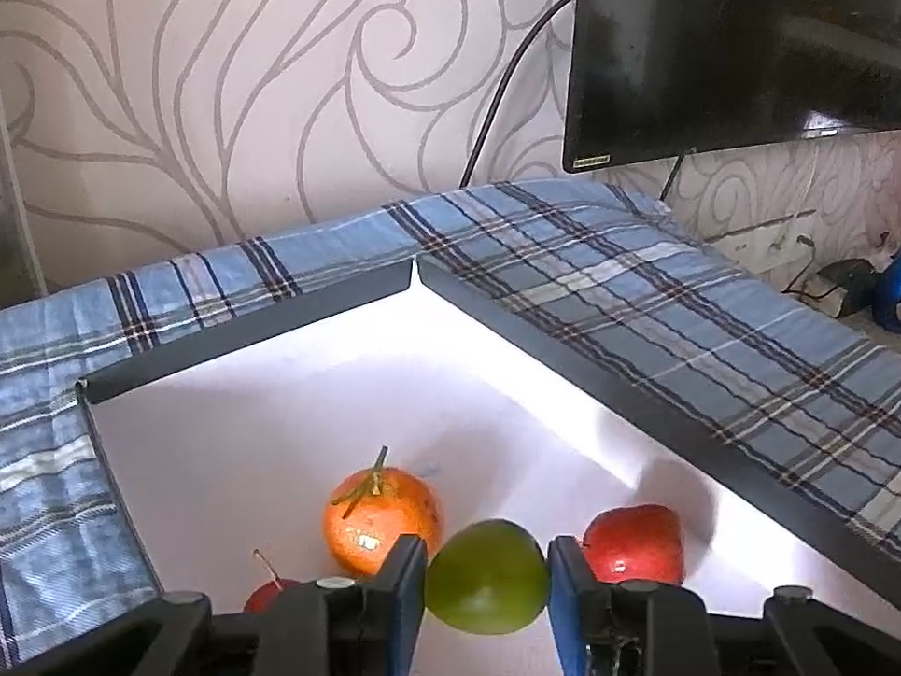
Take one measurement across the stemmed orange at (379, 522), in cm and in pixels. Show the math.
True size: about 3.8 cm
Edges: (333, 558), (428, 485)
Apparent size = sqrt((428 - 333)^2 + (558 - 485)^2) = 120 px
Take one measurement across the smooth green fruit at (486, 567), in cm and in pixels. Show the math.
True size: about 2.5 cm
Edges: (486, 520), (486, 635)
Apparent size = 635 - 520 = 115 px
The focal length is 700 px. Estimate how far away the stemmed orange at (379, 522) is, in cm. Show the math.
Depth = focal length * true size / apparent size = 700 * 3.8 / 120 = 22.2 cm
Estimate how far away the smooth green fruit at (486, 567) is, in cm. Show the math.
Depth = focal length * true size / apparent size = 700 * 2.5 / 115 = 15.2 cm
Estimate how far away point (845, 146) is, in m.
1.015
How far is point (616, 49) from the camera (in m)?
0.552
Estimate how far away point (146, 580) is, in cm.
22.1
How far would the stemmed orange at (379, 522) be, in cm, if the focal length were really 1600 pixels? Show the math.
Depth = focal length * true size / apparent size = 1600 * 3.8 / 120 = 50.7 cm
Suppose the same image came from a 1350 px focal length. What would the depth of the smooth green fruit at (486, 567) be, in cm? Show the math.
Depth = focal length * true size / apparent size = 1350 * 2.5 / 115 = 29.3 cm
